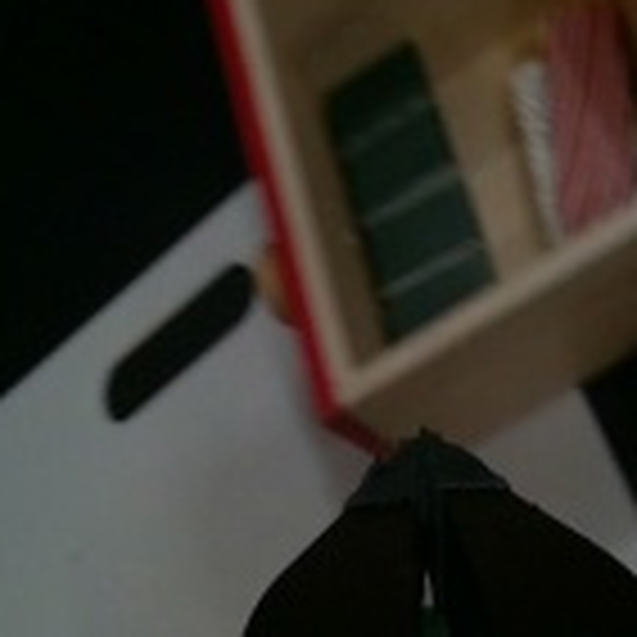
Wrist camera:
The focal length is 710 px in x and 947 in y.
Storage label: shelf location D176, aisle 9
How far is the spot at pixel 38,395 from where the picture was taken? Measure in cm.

It's 35.3 cm away.

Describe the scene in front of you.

A light wooden drawer or box with a red front sits on a white board that has a dark elongated slot, against a black background. Inside it are a dark green item crossed by paler lines and a pinkish-red item next to something white and textured. Your dark gripper reaches in from the bottom, and the picture is dim and blurry.

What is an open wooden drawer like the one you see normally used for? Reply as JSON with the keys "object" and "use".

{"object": "wooden drawer", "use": "storing small items"}

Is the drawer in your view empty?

No, it has items inside.

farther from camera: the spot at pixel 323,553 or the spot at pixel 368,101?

It would be the spot at pixel 368,101.

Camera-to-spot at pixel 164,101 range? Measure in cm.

36.9 cm, roughly.

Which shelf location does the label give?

The label gives shelf location D176.

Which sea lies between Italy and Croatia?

The Adriatic Sea lies between Italy and Croatia.

